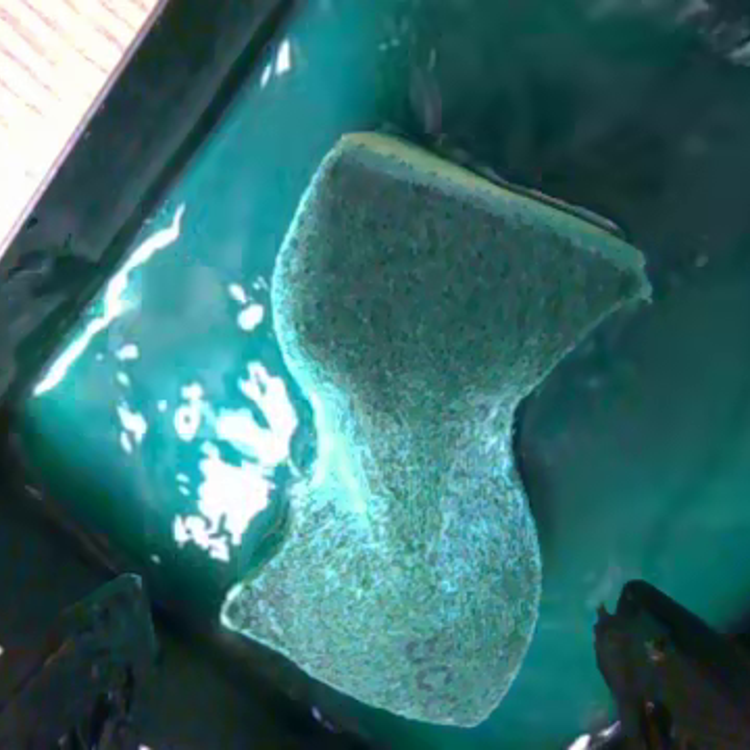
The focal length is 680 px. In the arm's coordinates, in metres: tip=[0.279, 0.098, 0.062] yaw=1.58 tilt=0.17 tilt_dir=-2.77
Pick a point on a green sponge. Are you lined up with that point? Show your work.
Green sponge: pixel (446, 280)
Going straight down, the gripper lands at: (389, 471)
Offset right in the picture ≈ 0.010 m
Offset up in the picture ≈ 0.041 m
Picture right, in the arm's axes = (cos(yaw), sin(yaw)) = (cos(1.58), sin(1.58)) = (-0.009, 1.000)
Picture up, in the arm's axes = (-sin(yaw), cos(yaw)) = (-1.000, -0.009)
Move = offset right * picture right + offset up * picture up = 0.010 * (-0.009, 1.000) + 0.041 * (-1.000, -0.009) = (-0.041, 0.010) m
Target = tip + move = (0.279, 0.098) + (-0.041, 0.010) = (0.238, 0.108) m
Length of the move = sqrt((-0.041)^2 + 0.010^2) = 0.042 m
Lined up (within 0.02 m)? 0.042 >= 0.02, so no
